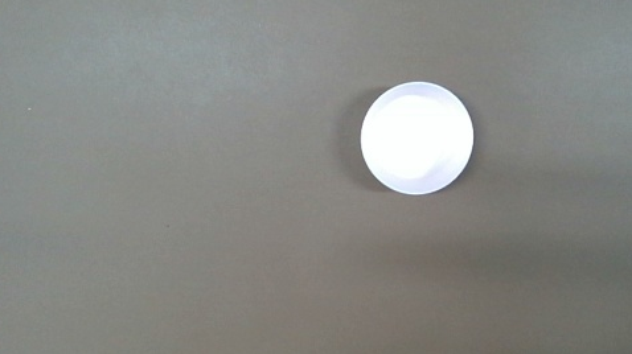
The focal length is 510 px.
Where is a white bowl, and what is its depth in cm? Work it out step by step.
Location: (415, 140)
Opposite edges: (360, 138), (474, 138)
Span in pixels = 474 - 360 = 114 px
True span ≈ 12.3 cm
Distance from the camera = focal length × true span / span in pixels = 510 × 12.3 / 114 = 55.0 cm
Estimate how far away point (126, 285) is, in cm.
61.7
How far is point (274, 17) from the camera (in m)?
0.56
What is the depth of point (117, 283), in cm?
61.7
